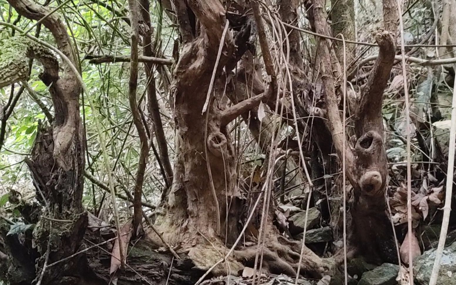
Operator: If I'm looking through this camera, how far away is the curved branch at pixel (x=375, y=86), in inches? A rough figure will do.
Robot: 73 inches.
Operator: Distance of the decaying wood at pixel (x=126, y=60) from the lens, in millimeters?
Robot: 2327 millimeters.
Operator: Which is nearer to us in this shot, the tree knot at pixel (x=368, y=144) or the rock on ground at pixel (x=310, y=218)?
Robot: The tree knot.
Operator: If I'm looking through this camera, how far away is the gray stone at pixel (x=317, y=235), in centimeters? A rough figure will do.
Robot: 243 centimeters.
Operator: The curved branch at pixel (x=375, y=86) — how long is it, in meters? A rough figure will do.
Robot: 0.37 meters.
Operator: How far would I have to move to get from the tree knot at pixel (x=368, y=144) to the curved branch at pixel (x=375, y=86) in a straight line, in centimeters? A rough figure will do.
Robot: 20 centimeters.
